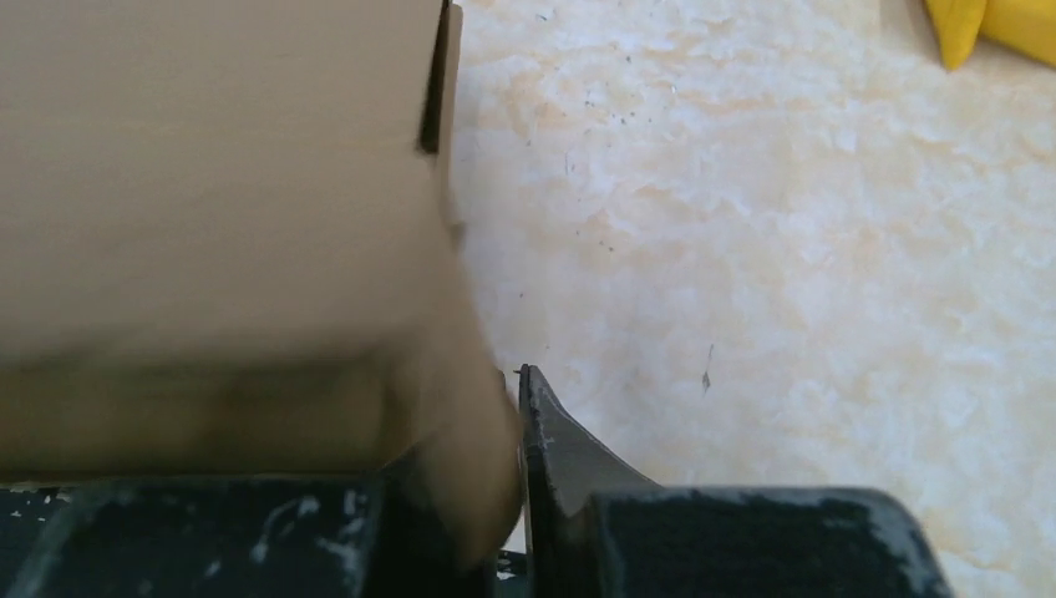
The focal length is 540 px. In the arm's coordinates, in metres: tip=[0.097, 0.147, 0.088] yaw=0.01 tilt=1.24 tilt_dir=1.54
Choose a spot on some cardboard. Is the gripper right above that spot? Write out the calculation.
Cardboard: at (148, 348)
Where the gripper would land: (494, 422)
Error right in the image ≈ -0.126 m
Error up in the image ≈ 0.019 m
Image right, in the arm's axes = (cos(yaw), sin(yaw)) = (cos(0.01), sin(0.01)) = (1.000, 0.010)
Image up, in the arm's axes = (-sin(yaw), cos(yaw)) = (-0.010, 1.000)
Move = error right · image right + error up · image up = -0.126 · (1.000, 0.010) + 0.019 · (-0.010, 1.000) = (-0.126, 0.018) m
Goal = tip + move = (0.097, 0.147) + (-0.126, 0.018) = (-0.029, 0.165) m
Distance to move = √((-0.126)² + 0.018²) = 0.127 m
Lined up (within 0.02 m)? 0.127 ≥ 0.02, so no
